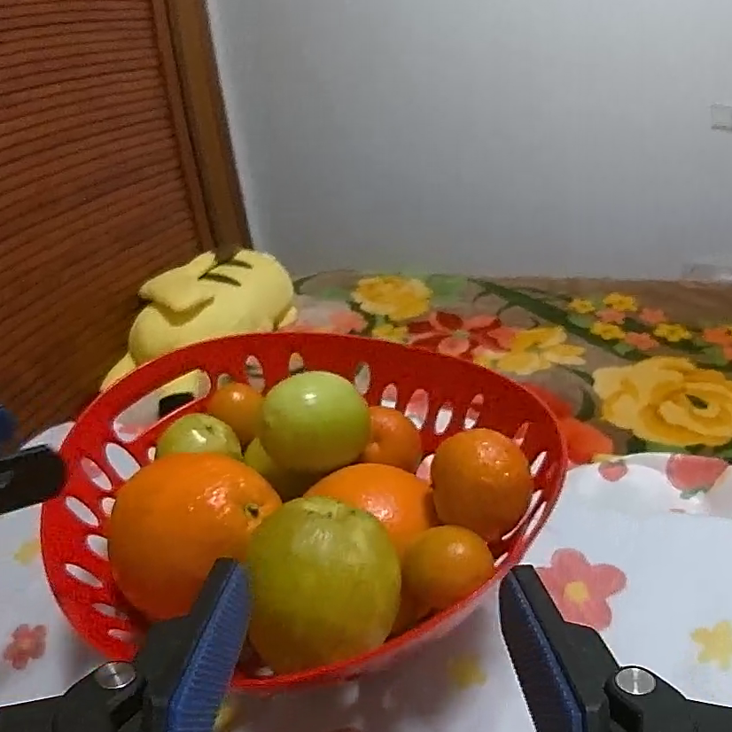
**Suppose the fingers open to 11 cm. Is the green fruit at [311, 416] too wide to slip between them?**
No.

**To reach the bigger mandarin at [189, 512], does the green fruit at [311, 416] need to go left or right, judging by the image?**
Left.

